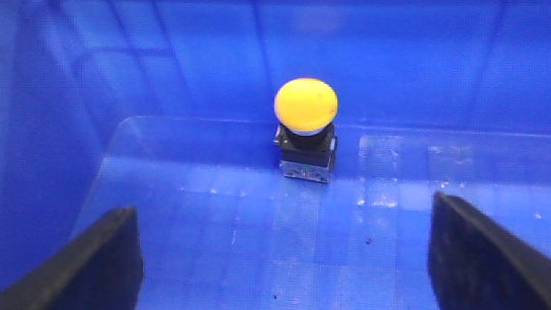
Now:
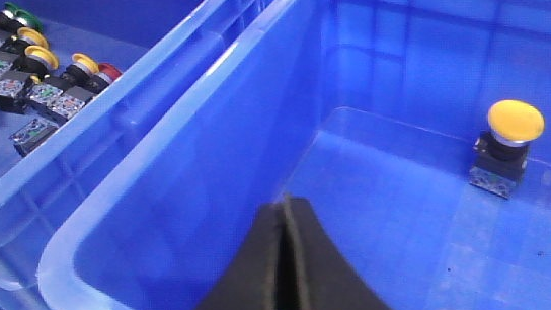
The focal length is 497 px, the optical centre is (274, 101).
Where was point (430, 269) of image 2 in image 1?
[255, 303]
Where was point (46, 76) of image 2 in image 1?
out of view
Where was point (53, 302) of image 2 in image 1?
out of view
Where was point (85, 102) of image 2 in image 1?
out of view
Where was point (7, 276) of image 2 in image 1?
out of view
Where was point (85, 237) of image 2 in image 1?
out of view
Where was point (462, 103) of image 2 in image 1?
[255, 87]
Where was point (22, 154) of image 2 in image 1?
out of view
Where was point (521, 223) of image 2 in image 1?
[344, 209]
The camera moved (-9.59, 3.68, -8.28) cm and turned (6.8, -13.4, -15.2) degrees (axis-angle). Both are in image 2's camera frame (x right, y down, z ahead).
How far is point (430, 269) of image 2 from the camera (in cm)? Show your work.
In image 1: (255, 303)
Lens distortion: small
Corrected for the turn = (255, 303) rotated by (-6.8, 13.4, 15.2) degrees = (309, 379)
Disparity in x = 309 - 430 = -121 px
Pixels from centre = 309 - 274 = 35 px
Depth = (focal length * move right - pixels from centre * move ahead) / disparity = (497 * (-9.59) - 35 * (-8.28)) / (-121) = (-4766.23 - (-289.8)) / (-121) = -4476.43 / (-121) = 37.0 cm
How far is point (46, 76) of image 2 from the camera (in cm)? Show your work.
In image 1: out of view, so can't triangulate
Depth ≈ 54.8 cm
